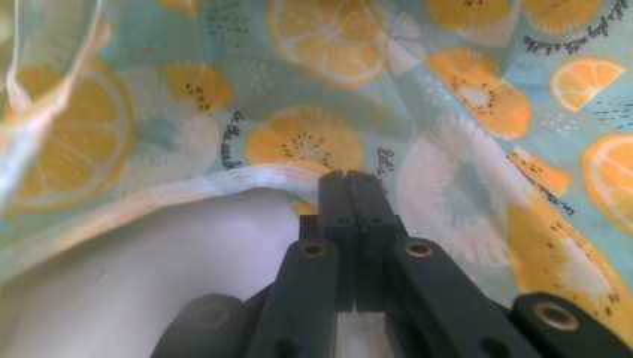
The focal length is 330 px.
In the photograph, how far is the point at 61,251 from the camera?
0.422ft

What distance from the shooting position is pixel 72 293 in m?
0.122

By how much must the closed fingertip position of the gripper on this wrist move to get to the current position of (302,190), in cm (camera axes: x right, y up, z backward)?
(-1.5, 0.2, -2.4)

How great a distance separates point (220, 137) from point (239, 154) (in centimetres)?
1.3

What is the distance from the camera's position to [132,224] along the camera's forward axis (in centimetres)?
14.0

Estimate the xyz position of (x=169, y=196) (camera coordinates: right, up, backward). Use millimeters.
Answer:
(-64, -8, -142)

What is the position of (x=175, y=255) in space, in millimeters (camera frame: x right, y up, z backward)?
(-56, -31, -129)

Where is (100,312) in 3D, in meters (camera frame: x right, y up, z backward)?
(-0.077, -0.048, -0.116)

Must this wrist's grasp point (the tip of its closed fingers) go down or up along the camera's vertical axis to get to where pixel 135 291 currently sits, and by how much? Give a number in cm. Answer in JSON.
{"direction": "down", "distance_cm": 3.6}

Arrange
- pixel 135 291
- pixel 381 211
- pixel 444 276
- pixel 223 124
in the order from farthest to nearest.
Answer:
pixel 223 124, pixel 135 291, pixel 381 211, pixel 444 276

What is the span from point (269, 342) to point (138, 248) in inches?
4.23

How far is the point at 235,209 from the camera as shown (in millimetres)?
143

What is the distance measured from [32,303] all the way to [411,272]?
0.137 meters

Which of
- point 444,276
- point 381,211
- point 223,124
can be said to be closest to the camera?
point 444,276

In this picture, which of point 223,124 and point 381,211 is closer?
point 381,211

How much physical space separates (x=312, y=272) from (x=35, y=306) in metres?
0.117

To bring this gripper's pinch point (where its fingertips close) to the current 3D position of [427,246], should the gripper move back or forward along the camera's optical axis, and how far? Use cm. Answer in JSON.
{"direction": "back", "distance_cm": 4.0}

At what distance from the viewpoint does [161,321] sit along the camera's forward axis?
0.110 metres

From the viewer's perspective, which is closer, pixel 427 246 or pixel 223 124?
pixel 427 246

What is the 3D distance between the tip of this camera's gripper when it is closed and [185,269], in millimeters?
66

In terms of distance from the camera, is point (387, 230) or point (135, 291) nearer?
point (387, 230)

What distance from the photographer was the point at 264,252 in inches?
4.96

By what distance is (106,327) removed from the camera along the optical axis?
110mm

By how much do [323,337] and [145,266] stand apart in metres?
0.104

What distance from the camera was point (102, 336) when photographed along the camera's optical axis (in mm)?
107

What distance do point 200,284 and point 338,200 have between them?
0.064m

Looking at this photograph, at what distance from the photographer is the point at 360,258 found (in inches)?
3.22
